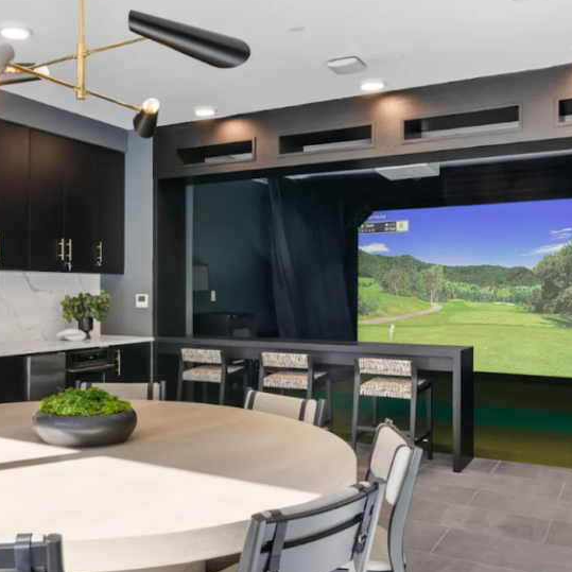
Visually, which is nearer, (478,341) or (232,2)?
(232,2)

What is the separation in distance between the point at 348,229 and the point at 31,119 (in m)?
5.57

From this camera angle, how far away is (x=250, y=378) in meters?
5.83

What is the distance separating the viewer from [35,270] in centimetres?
519

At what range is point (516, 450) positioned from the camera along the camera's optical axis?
17.5 feet

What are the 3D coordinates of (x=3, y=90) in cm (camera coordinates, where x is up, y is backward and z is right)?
(145, -492, -210)

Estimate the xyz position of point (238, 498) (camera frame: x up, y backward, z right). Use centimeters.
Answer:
(-52, -159, -12)

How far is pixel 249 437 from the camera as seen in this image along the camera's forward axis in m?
2.29

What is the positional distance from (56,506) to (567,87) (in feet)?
13.5

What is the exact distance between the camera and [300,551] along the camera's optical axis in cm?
134

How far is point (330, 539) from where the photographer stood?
4.55 ft

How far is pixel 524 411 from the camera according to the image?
720cm

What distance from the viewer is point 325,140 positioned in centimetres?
546

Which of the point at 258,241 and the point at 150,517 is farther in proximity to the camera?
the point at 258,241

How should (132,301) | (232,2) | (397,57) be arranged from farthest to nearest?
(132,301), (397,57), (232,2)

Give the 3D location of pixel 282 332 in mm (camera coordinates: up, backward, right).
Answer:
(-605, -8469, -45)

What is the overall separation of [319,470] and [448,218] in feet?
26.2

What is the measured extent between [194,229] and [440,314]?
4.01 m

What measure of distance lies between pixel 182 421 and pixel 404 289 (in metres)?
7.36

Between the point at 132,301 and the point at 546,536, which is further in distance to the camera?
the point at 132,301

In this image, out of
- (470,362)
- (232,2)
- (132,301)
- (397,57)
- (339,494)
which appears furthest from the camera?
(132,301)

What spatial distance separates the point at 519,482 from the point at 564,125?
7.69 ft

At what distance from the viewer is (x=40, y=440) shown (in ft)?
7.10
